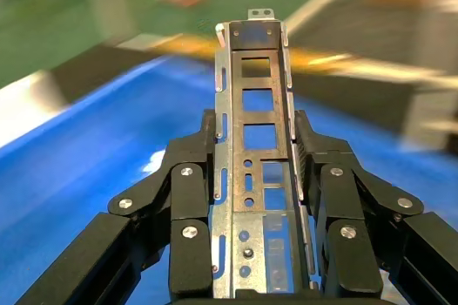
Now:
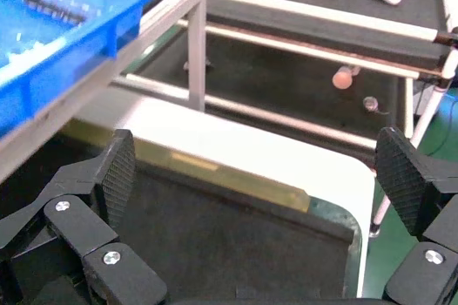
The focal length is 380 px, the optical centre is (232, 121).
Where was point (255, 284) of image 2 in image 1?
out of view
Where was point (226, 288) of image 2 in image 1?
out of view
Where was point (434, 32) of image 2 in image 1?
out of view
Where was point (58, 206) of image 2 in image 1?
on the gripper
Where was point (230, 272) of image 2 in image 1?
out of view
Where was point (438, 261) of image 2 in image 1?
on the gripper
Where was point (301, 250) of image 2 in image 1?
out of view
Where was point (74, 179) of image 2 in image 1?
on the gripper
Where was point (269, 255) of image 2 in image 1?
out of view
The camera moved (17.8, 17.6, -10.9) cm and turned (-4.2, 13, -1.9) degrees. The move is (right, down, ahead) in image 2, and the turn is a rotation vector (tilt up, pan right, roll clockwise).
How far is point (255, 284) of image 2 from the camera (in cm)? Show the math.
Match in image 1: out of view, so can't triangulate
Estimated depth: about 48.3 cm
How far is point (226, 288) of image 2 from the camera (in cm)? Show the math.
Match in image 1: out of view, so can't triangulate
Estimated depth: about 47.6 cm
